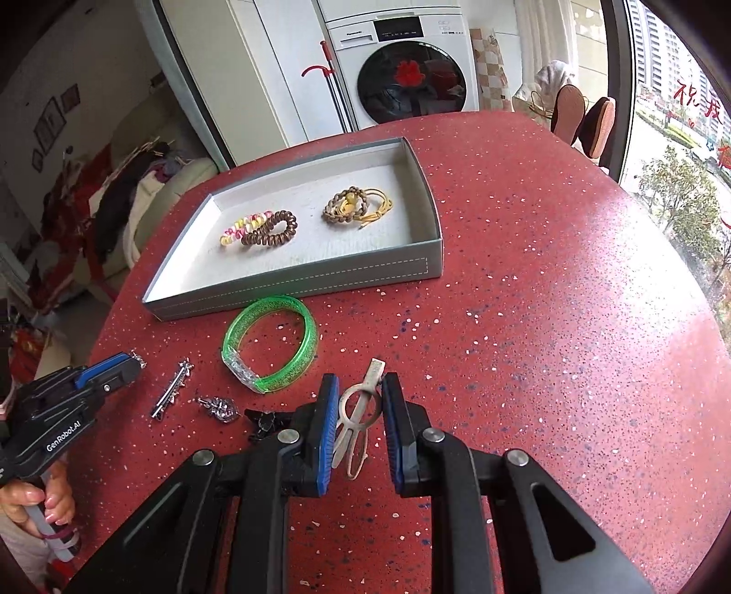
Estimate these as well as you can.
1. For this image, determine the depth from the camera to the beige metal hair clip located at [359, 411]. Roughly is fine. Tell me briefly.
It's 5 inches away.
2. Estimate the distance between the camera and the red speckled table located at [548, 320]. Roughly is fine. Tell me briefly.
The depth is 6 inches.
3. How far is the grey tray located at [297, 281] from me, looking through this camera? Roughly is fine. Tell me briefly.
Somewhere near 8 inches.
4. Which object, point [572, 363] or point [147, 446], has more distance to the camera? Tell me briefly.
Point [147, 446], I'd say.
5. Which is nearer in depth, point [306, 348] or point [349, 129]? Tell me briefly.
Point [306, 348] sits closer.
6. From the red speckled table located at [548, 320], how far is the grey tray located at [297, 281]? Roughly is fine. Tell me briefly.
They're about 7 inches apart.
